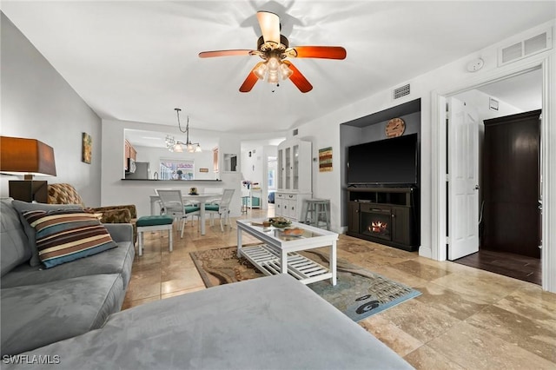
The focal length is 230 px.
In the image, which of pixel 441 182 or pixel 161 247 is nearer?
pixel 441 182

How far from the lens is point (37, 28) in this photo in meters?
2.08

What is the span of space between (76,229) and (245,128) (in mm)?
4700

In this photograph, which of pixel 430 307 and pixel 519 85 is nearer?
pixel 430 307

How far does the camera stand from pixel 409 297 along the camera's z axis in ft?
6.02

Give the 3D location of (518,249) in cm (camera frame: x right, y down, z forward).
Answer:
(319, 86, 300)

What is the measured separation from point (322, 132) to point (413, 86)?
194 cm

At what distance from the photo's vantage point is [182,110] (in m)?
4.44

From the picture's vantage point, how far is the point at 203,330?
674mm

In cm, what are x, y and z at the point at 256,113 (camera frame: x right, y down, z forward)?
(-43, -146, 460)

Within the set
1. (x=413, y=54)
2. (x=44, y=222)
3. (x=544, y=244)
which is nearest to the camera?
(x=44, y=222)

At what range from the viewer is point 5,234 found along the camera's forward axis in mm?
1276

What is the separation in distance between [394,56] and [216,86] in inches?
91.8

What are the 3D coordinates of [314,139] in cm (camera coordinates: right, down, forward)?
(82, -102, 505)

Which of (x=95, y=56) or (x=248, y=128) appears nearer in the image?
(x=95, y=56)

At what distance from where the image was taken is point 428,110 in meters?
2.91

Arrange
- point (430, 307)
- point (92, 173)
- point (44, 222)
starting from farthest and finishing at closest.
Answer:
point (92, 173) > point (430, 307) > point (44, 222)

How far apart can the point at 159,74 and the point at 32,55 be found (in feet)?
3.84

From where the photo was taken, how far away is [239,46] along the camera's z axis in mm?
2369

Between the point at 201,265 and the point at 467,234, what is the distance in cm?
341

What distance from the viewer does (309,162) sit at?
5070mm

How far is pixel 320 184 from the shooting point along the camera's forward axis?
488 cm

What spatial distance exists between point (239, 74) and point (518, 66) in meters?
2.93
